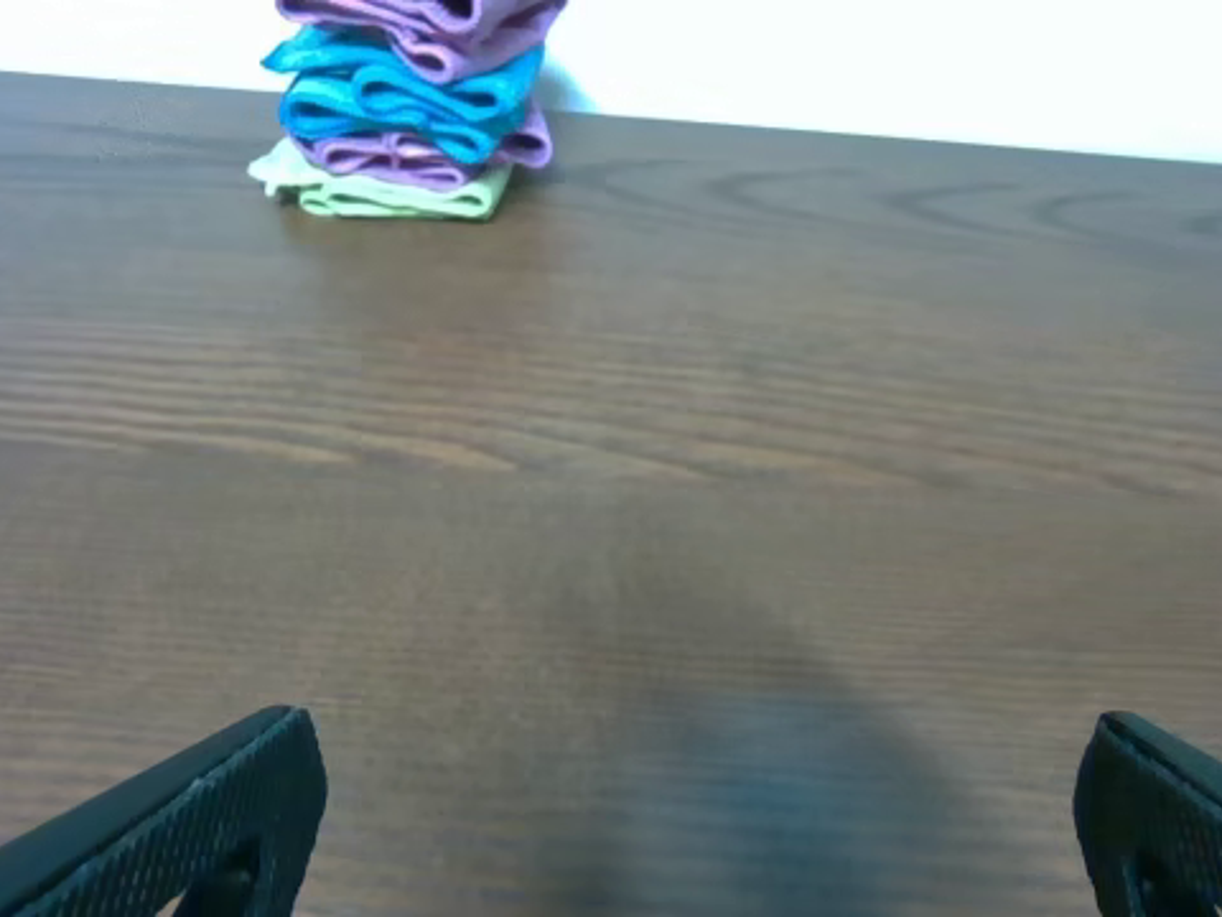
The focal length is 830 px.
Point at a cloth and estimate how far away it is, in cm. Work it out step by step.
Pixel: (334, 194)
Edge pixels: (247, 171), (498, 200)
Size in the image = √((498 - 247)² + (200 - 171)²) = 253 px
Physical size ≈ 13.8 cm
Distance = focal length × physical size / size in the image = 830 × 13.8 / 253 = 45.3 cm
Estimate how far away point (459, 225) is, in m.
0.451
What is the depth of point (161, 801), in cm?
6.9
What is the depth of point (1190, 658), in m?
0.281
